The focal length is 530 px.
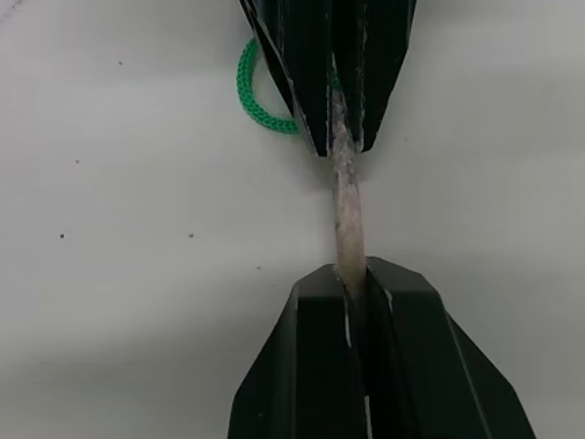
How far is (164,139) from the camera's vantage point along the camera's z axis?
4.27 inches

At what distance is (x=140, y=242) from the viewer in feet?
0.337

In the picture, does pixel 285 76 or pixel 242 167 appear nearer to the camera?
pixel 285 76

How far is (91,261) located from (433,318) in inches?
2.55

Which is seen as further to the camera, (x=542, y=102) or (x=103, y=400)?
(x=542, y=102)

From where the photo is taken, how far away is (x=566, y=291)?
0.104 meters

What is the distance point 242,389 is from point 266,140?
55mm

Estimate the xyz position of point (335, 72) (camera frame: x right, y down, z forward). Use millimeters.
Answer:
(7, -25, 92)

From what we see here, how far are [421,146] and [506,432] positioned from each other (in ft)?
0.206

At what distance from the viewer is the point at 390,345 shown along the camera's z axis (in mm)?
70

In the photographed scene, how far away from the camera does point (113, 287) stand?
0.100m

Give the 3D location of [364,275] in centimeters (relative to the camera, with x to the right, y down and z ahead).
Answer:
(1.3, 1.0, 9.6)

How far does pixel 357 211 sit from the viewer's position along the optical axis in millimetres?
98

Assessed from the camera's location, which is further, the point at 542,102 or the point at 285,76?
the point at 542,102

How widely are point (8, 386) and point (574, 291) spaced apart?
10.9 cm

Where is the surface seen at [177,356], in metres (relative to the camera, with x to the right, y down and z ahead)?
(-0.021, 0.025, 0.096)

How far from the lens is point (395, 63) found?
0.088 metres

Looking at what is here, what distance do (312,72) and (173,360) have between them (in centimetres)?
5.6

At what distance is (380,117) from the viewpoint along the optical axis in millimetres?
93

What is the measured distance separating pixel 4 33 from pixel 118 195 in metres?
0.045

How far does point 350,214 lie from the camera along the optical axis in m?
0.097
